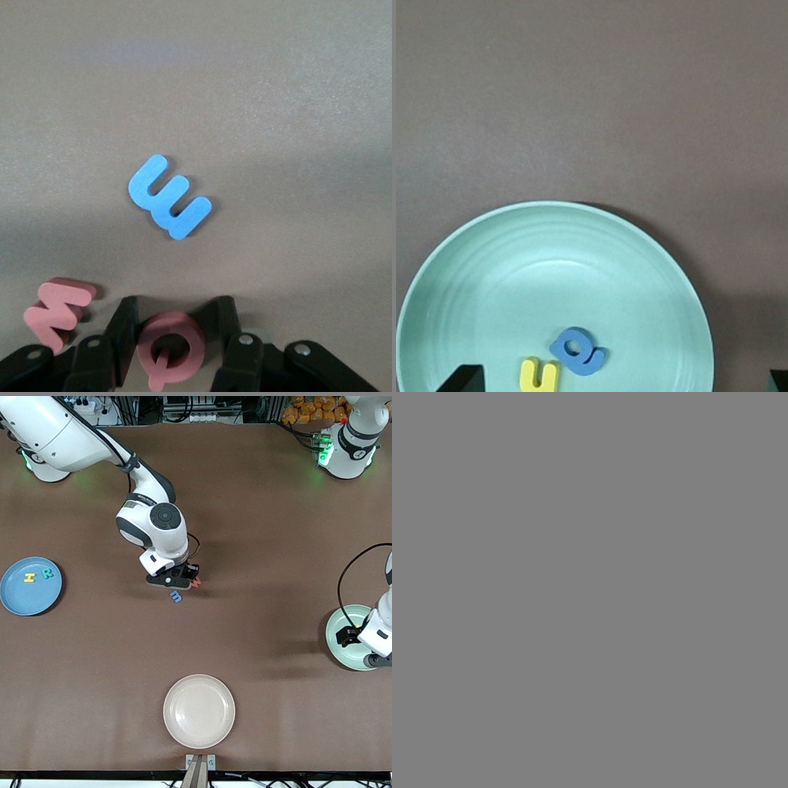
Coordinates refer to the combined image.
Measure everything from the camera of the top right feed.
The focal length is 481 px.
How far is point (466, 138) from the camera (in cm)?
31.7
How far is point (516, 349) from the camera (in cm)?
31.7
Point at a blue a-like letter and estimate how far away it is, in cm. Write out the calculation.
Location: (579, 350)
Endpoints: (560, 333), (598, 370)
Size in the image = √((598 − 560)² + (370 − 333)²) = 53 px
True size ≈ 3.4 cm
Depth = focal length × true size / size in the image = 481 × 3.4 / 53 = 30.9 cm
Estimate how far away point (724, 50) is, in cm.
30.4
